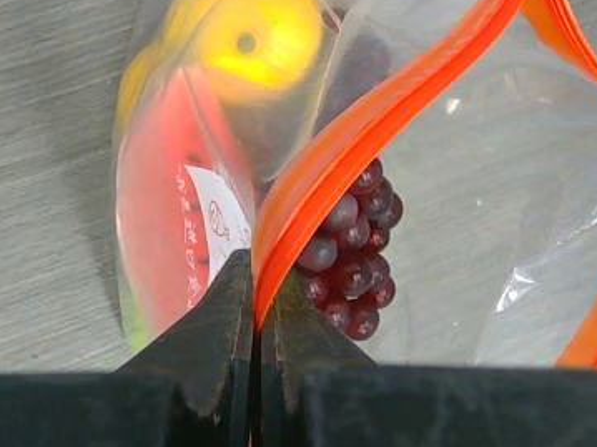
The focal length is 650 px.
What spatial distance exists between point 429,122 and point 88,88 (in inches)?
7.76

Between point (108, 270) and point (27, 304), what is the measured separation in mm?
46

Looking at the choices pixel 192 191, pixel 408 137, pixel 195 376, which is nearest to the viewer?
pixel 195 376

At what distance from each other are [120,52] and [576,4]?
280mm

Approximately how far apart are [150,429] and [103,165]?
321mm

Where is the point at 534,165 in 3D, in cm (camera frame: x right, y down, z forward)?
(14.9, -3.7, 41.7)

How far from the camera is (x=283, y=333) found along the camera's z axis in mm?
97

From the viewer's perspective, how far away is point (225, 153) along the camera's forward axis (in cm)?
22.2

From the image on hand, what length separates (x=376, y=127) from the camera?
4.65 inches

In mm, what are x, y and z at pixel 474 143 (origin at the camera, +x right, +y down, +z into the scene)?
(107, -49, 403)

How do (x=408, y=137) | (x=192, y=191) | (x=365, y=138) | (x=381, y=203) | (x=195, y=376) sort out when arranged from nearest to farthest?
(x=195, y=376)
(x=365, y=138)
(x=192, y=191)
(x=381, y=203)
(x=408, y=137)

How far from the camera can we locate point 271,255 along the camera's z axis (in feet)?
0.369

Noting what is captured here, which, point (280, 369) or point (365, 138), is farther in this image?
point (365, 138)

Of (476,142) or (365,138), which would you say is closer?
(365,138)

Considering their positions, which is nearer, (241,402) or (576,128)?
(241,402)

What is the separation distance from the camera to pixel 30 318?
343mm

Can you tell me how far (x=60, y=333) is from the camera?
34.9 cm

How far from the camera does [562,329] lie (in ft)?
1.464

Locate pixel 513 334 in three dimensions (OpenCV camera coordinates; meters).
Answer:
(0.139, 0.072, 0.435)

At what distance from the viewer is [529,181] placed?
419 mm

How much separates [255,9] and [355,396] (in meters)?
0.239

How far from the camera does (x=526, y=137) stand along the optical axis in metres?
0.412

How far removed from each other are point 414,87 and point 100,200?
25.5cm
